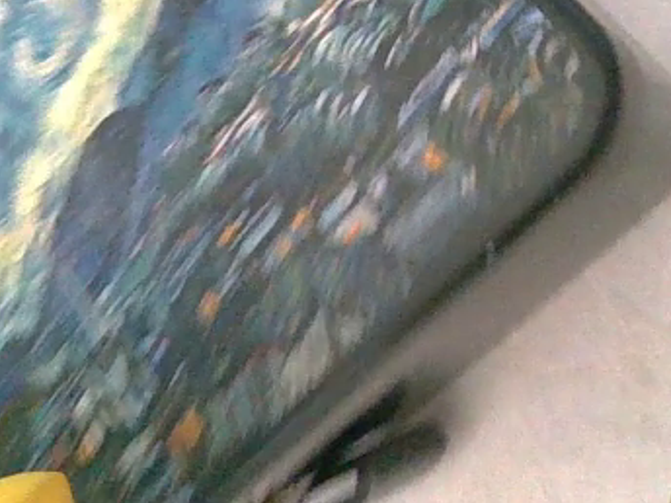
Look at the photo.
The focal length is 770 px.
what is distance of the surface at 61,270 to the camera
15.9 centimetres
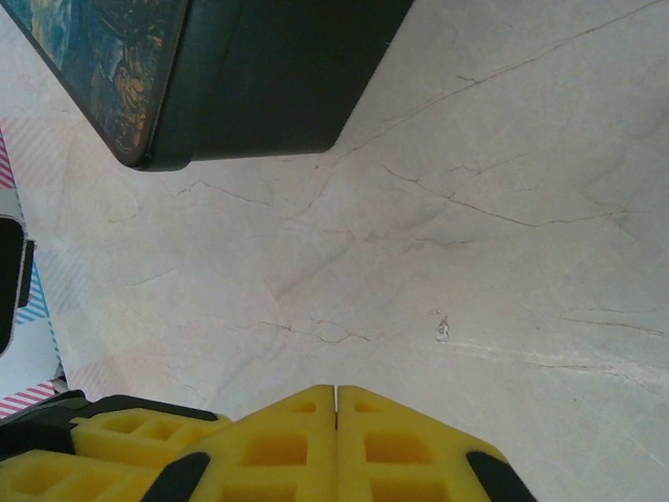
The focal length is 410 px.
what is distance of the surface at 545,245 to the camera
13.3 centimetres
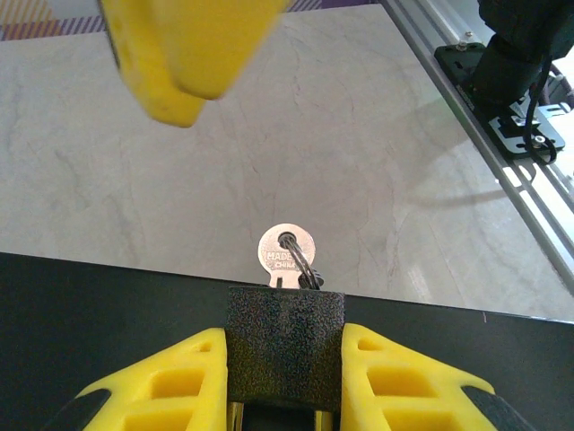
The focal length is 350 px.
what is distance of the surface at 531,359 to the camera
11.0 centimetres
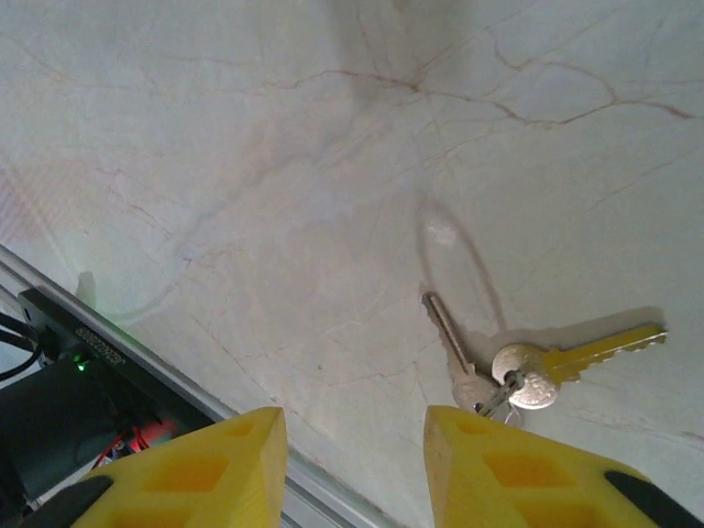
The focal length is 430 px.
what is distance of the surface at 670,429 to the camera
9.3 centimetres
